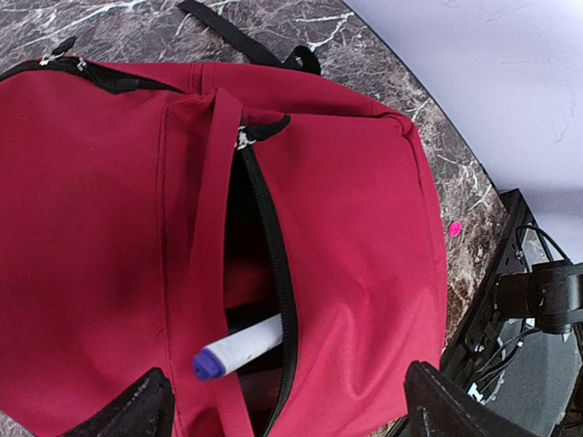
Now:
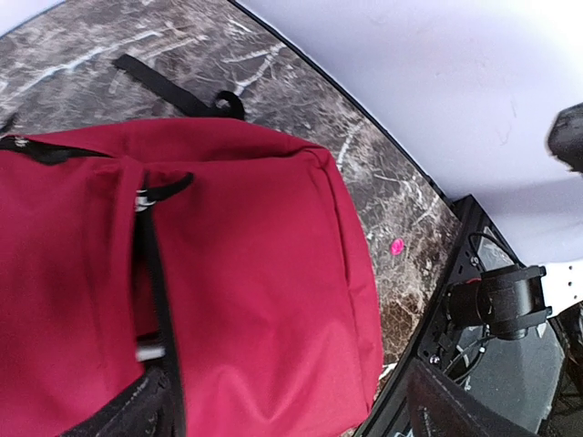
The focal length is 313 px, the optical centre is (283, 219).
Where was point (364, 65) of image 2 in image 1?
[430, 45]
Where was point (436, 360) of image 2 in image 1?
[481, 348]
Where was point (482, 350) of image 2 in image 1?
[520, 344]
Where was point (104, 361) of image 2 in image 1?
[166, 325]
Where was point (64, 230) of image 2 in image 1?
[133, 163]
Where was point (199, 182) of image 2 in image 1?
[291, 129]
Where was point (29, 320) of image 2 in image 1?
[74, 271]
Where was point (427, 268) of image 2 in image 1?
[479, 255]
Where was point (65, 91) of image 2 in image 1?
[122, 28]
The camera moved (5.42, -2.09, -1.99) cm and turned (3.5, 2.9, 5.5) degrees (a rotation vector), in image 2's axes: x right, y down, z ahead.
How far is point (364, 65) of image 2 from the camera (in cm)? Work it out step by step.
Same point in image 1: (430, 45)
Lens distortion: too large to triangulate
Depth ~ 45.2 cm
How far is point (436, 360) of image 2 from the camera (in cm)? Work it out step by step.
Same point in image 1: (481, 348)
Lens distortion: too large to triangulate
Depth ~ 34.9 cm
